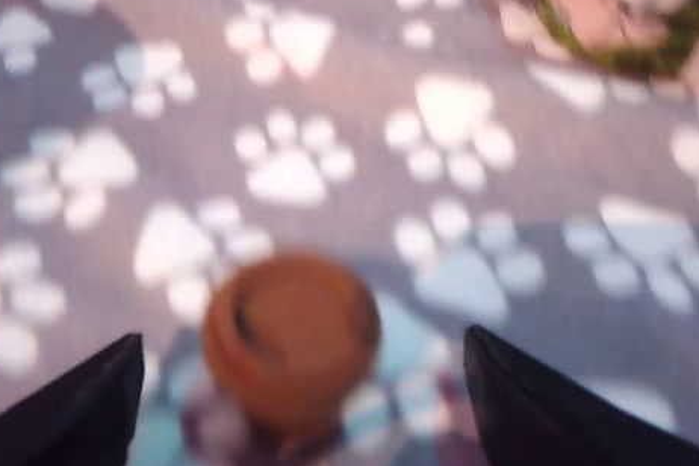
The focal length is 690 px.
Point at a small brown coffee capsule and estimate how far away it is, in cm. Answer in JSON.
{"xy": [291, 341], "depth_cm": 11.0}
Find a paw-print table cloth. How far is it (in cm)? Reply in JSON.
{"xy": [285, 41], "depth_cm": 19.5}
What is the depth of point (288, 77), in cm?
19.2
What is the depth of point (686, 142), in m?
0.17
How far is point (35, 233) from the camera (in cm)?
15.9
